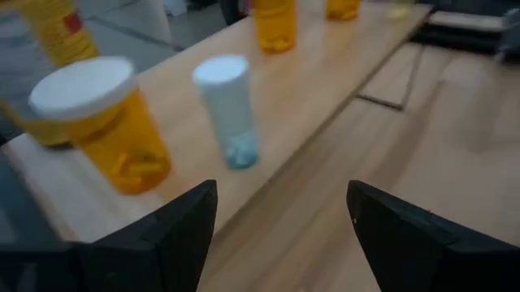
Q1. Work out how far the orange vial seen at (87, 96) is from the camera's viewpoint.
A1. 110 mm

Q2. i need the depth for the big yellow bottle seen at (45, 40)
A2. 147 mm

Q3. The orange vial seen at (87, 96) width?
A3. 40 mm

Q4. What distance is there between the big yellow bottle seen at (45, 40) and the orange vial seen at (87, 96)?
A4. 73 mm

